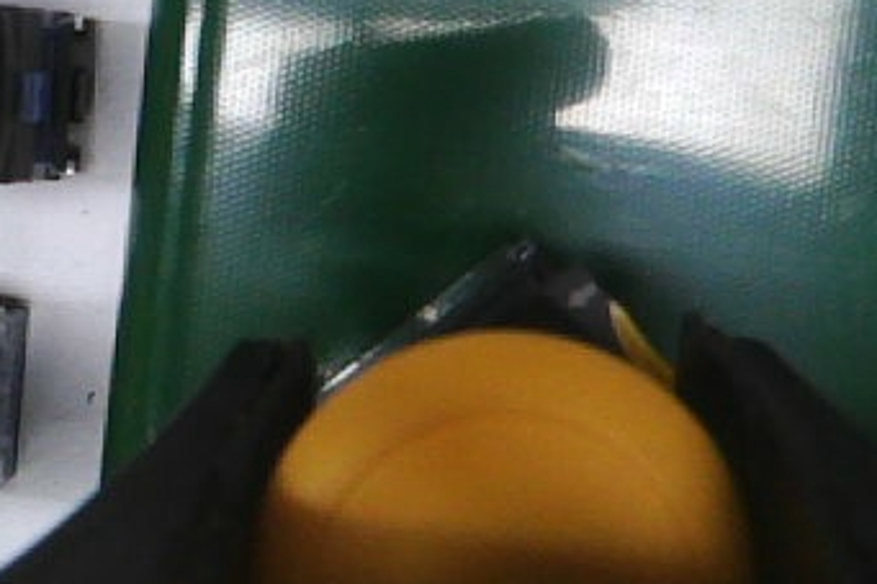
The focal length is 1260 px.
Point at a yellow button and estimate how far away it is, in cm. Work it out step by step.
Pixel: (510, 564)
Edges: (258, 569), (749, 569)
Size in pixels = 749 - 258 = 491 px
Physical size ~ 3.8 cm
Distance from the camera = focal length * physical size / size in pixels = 1260 * 3.8 / 491 = 9.8 cm
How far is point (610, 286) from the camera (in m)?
0.165
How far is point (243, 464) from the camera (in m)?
0.098
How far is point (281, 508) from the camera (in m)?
0.099
